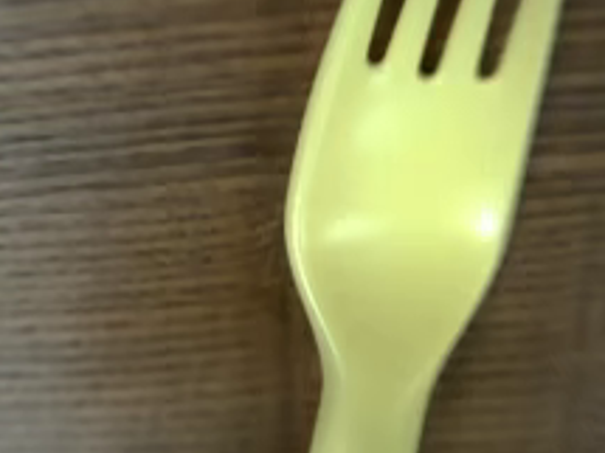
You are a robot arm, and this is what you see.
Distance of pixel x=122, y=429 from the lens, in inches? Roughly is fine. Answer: 5 in
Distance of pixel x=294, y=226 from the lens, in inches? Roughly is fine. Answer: 4 in
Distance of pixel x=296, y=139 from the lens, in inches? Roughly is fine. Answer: 4 in
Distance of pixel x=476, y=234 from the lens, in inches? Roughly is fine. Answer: 4 in
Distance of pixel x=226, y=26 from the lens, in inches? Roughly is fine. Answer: 4 in
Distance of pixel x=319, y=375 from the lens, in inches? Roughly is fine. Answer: 5 in
